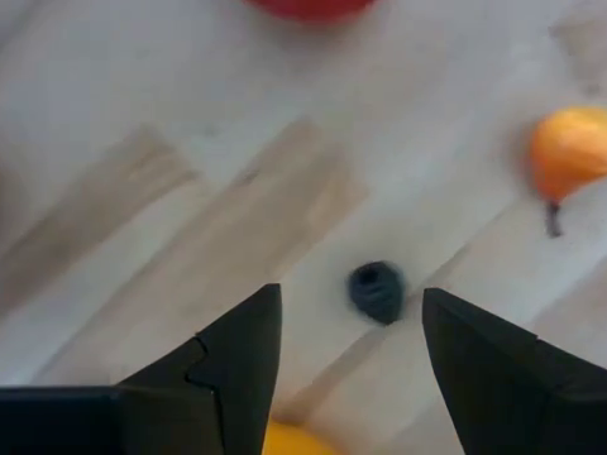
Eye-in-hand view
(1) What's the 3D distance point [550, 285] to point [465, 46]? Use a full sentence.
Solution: Measured in 3D, the distance from point [550, 285] to point [465, 46] is 10.8 cm.
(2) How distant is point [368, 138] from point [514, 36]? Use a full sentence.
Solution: Measured point to point, point [514, 36] and point [368, 138] are 7.0 cm apart.
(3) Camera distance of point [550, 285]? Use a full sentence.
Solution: The distance from the camera to point [550, 285] is 17.5 cm.
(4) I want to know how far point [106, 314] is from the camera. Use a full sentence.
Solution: The distance between the lens and point [106, 314] is 17.7 cm.
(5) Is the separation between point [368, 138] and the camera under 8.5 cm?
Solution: no
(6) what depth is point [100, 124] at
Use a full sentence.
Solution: Measured from the camera, point [100, 124] is 16.6 cm away.
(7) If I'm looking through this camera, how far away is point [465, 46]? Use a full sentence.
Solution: The camera sees point [465, 46] at a depth of 16.1 cm.
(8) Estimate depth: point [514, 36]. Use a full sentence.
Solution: The distance from the camera to point [514, 36] is 16.0 cm.
